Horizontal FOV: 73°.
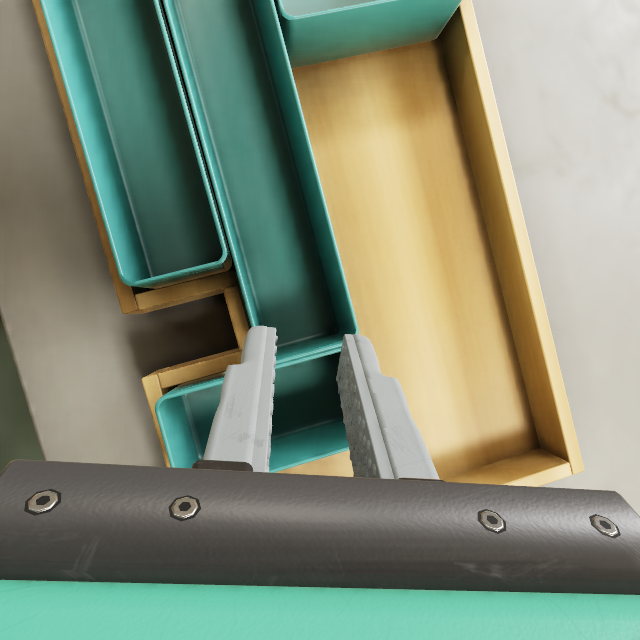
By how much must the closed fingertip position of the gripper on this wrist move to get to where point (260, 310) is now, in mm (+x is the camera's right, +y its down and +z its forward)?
(-29, -18, 76)

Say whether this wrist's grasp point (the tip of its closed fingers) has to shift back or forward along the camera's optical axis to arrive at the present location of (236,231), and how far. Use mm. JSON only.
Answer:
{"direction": "forward", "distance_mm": 73}

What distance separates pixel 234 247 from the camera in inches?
7.84

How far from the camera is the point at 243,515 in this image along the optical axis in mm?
67

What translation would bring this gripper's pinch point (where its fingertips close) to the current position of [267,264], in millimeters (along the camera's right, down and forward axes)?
(-25, -44, 76)

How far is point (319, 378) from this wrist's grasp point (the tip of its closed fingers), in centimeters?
8.4

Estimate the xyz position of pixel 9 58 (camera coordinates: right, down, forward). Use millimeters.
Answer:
(-169, -142, 233)

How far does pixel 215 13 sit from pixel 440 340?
22.3 centimetres

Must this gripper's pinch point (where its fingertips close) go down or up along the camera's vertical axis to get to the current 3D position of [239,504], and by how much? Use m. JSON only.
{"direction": "down", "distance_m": 0.017}

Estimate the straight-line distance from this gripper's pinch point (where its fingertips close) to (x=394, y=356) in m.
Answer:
0.102

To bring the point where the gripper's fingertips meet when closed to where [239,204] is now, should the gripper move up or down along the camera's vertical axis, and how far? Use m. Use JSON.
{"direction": "up", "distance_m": 0.077}

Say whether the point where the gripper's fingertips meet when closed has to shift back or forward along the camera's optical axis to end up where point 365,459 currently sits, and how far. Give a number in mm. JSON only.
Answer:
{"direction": "back", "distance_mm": 55}

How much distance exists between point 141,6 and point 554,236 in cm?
27.5

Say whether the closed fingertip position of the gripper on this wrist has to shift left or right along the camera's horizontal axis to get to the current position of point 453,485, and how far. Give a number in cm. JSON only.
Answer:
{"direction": "right", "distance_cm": 2.9}

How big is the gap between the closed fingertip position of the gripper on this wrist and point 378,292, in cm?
10.0

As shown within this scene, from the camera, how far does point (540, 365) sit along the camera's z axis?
0.242m

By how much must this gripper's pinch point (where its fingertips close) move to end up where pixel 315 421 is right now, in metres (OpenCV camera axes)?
(0.002, 0.046, 0.081)

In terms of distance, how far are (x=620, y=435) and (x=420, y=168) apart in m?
0.217

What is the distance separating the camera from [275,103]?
0.239 m

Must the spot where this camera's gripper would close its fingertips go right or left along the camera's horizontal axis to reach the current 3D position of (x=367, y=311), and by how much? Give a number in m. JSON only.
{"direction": "right", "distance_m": 0.033}
